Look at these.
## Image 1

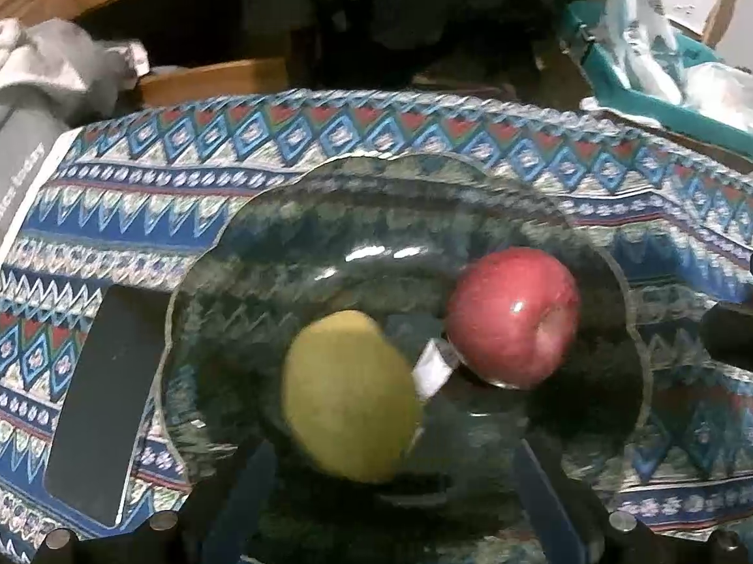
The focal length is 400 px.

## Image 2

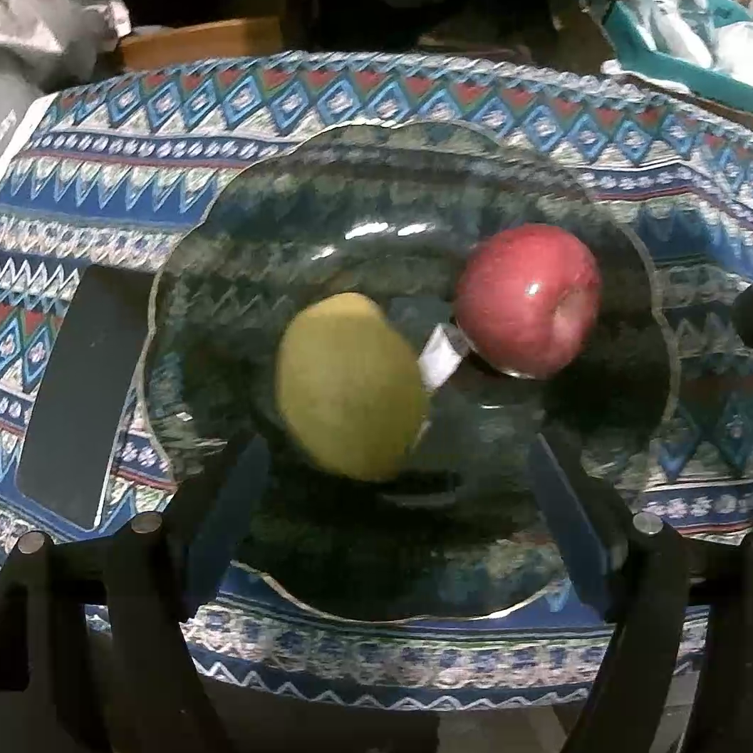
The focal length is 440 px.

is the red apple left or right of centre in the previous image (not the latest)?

Right.

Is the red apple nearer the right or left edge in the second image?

Right.

